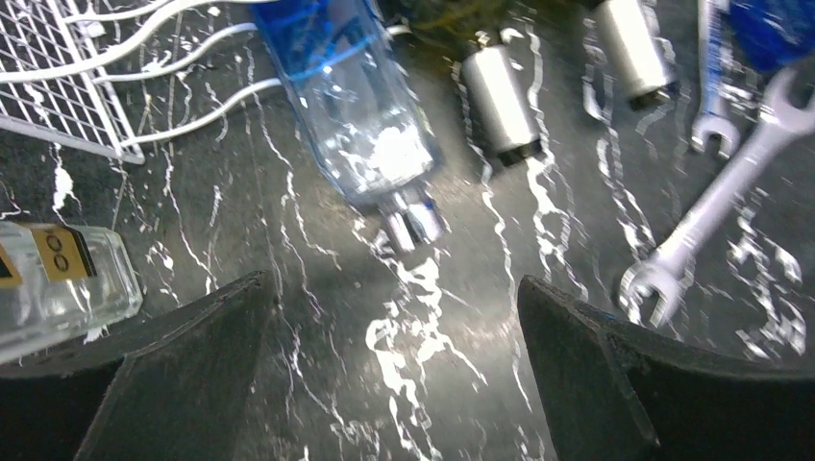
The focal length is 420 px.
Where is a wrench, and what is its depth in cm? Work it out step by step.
Pixel: (654, 276)
Opposite edges: (649, 296), (792, 107)
Span in the image = √((792 − 649)² + (296 − 107)²) = 237 px
Actual span ≈ 17.7 cm
Distance = focal length × actual span ÷ span in the image = 420 × 17.7 ÷ 237 = 31.4 cm
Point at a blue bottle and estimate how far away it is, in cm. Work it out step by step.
Pixel: (360, 115)
Opposite edges: (308, 138), (410, 92)
Span in the image = √((410 − 308)² + (138 − 92)²) = 112 px
Actual span ≈ 6.0 cm
Distance = focal length × actual span ÷ span in the image = 420 × 6.0 ÷ 112 = 22.5 cm
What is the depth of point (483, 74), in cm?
24.2
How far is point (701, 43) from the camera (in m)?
0.307
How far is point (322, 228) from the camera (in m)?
0.285
